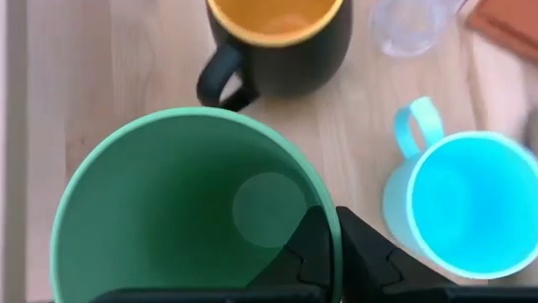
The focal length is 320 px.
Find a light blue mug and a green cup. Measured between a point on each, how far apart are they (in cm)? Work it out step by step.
Light blue mug: at (470, 206), depth ≈ 26.0 cm
Green cup: at (191, 193), depth ≈ 14.6 cm
Difference in the image plane ≈ 19.0 cm
Depth difference = 26.0 - 14.6 = 11.4 cm
Total distance = sqrt(difference in the image plane^2 + depth difference^2) = sqrt(19.0^2 + 11.4^2) = 22.2 cm
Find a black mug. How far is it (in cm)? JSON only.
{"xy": [281, 27], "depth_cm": 25.7}
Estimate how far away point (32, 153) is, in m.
0.29
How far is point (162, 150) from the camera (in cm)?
11.3
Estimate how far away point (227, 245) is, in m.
0.16
